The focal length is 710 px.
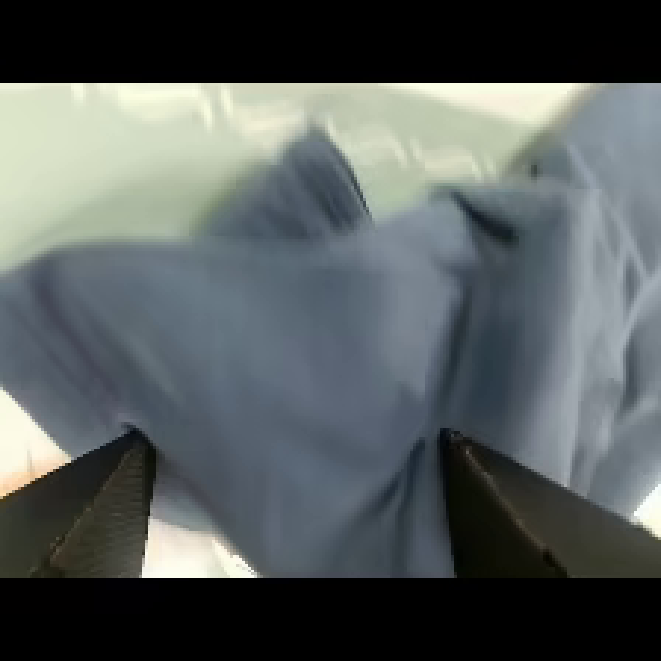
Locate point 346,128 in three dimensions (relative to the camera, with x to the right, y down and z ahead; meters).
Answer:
(0.012, -0.066, 0.219)

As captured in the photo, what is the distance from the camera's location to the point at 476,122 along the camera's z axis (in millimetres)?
247

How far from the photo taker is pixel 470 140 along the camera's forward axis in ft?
0.811

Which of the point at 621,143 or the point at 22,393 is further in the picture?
the point at 621,143

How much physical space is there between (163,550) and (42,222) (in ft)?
0.338

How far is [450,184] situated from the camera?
0.244 meters

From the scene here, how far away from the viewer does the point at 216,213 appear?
0.661 ft

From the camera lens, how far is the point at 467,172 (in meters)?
0.249

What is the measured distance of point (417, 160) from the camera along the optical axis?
0.776 ft

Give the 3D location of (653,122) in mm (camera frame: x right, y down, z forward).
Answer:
(141, -90, 290)

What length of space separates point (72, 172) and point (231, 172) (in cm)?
4.5

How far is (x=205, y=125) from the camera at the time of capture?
19.4 cm

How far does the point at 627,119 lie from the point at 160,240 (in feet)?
0.657

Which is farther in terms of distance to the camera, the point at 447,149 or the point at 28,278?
the point at 447,149

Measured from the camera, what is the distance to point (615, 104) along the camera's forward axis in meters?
0.280

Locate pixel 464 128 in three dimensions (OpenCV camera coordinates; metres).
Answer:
(0.054, -0.074, 0.245)

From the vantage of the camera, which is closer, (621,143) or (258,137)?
(258,137)

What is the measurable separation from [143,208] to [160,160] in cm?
1.4

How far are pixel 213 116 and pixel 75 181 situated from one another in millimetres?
43

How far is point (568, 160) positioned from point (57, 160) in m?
0.190

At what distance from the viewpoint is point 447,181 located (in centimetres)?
24.5
